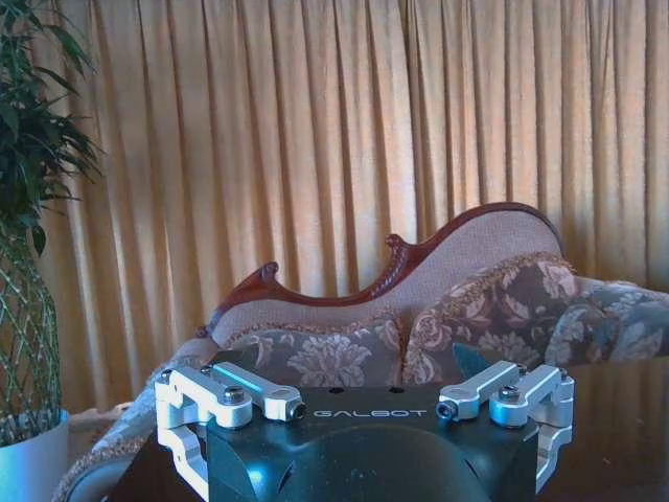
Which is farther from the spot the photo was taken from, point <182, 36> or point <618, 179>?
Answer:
point <618, 179>
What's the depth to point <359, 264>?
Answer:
approx. 2.39 m
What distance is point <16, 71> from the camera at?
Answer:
approx. 1.55 m
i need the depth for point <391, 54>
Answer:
approx. 2.28 m
